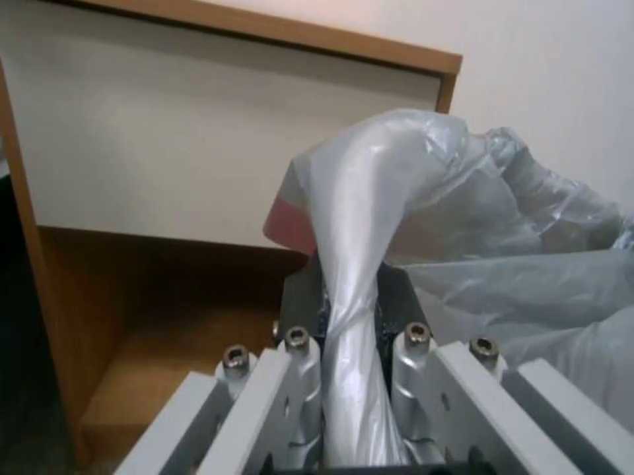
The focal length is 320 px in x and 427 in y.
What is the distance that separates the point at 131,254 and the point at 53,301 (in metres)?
0.185

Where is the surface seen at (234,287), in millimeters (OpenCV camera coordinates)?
(-159, 68, 636)

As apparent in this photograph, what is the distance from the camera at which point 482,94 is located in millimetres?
622

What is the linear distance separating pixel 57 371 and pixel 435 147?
44.9 cm

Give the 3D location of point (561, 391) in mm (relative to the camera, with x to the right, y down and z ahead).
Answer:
(57, 26, 73)

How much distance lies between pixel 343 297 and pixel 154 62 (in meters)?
0.244

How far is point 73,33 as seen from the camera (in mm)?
246

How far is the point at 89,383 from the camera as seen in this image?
1.375ft

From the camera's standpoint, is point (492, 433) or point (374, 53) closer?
point (492, 433)

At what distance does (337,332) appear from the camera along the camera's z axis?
4.02 inches

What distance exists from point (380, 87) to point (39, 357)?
0.598 metres

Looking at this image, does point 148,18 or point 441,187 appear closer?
point 441,187

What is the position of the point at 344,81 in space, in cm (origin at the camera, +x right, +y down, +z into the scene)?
(2.6, -10.7, 28.4)

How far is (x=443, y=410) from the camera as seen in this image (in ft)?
0.273

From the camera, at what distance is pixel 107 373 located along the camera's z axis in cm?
45.8

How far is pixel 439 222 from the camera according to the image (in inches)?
5.62

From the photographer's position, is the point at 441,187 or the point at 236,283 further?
the point at 236,283

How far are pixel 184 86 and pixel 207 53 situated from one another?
2.9 centimetres

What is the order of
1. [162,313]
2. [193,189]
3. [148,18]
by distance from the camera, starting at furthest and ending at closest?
1. [162,313]
2. [193,189]
3. [148,18]

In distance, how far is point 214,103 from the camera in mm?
278

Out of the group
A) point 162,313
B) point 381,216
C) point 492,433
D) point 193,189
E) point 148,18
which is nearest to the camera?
point 492,433

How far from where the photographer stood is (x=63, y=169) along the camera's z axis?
0.284m

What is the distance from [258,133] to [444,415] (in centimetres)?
25.1
